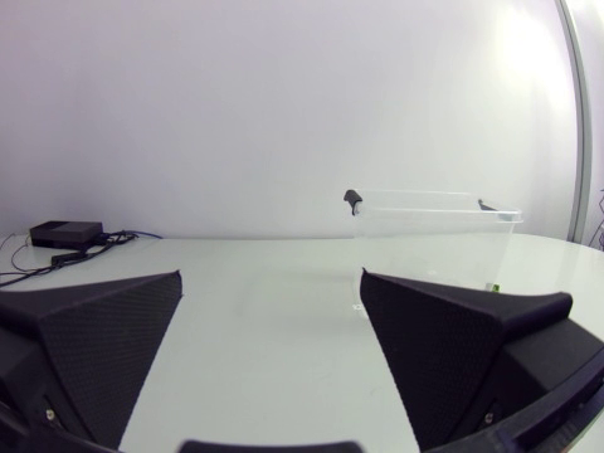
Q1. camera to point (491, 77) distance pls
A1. Approx. 75.0 centimetres

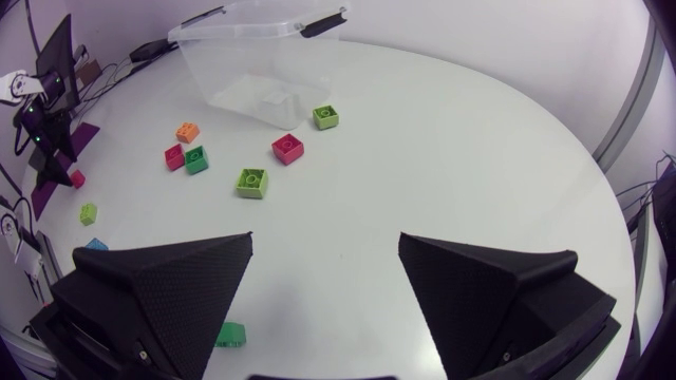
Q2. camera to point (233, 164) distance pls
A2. Approx. 33.1 centimetres

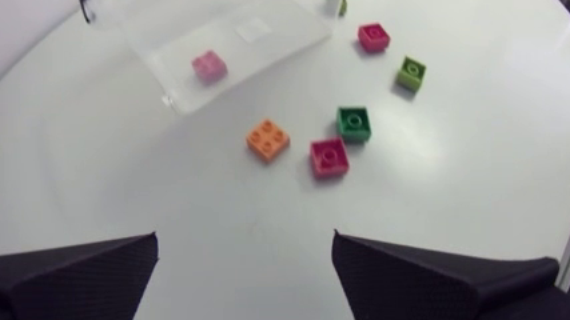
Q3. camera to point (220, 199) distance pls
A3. Approx. 29.2 centimetres

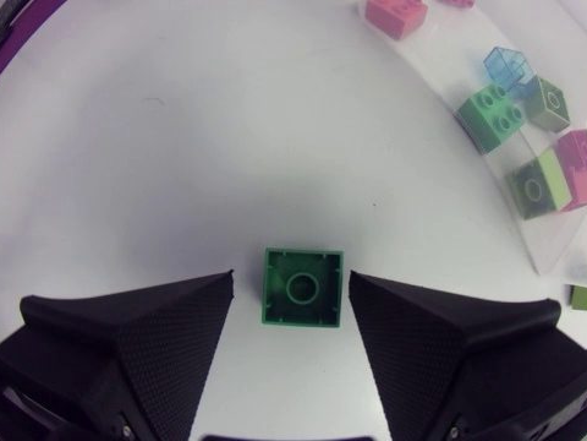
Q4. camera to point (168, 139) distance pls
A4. Approx. 14.7 centimetres

